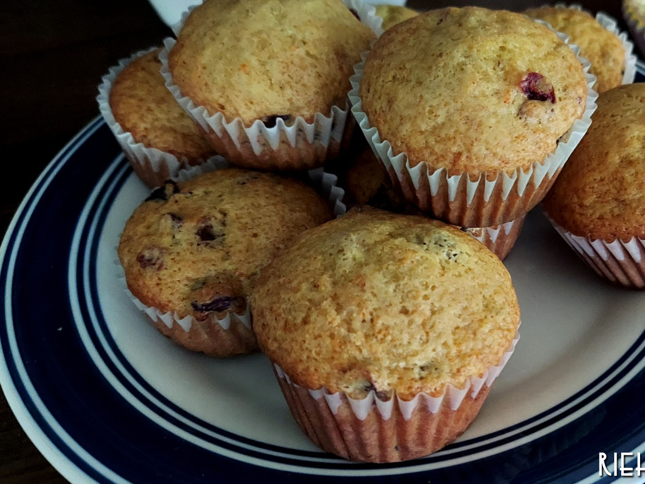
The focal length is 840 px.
### Give me the range from the camera to the cranberry orange muffin at [384, 331].
The cranberry orange muffin at [384, 331] sits about 213 millimeters away.

### For this image, determine the depth of the muffin in paper liner at [486, 187].
That's 244 millimeters.

### Checking: how far is the stack of muffins at [408, 196] from my camera right now?
Looks like 263 millimeters.

### Report the depth value at point [273, 208].
Somewhere near 267 millimeters.

### Along the viewing direction, how far away is point [52, 354]?
About 261 millimeters from the camera.

### Please report the distance between the lens and point [411, 131].
I'd say 242 millimeters.

### Looking at this photo, what's the depth of point [444, 29]?
251 millimeters from the camera.

### Please estimate how far the stack of muffins at [408, 196] lies from point [52, 354].
The distance is about 121 millimeters.

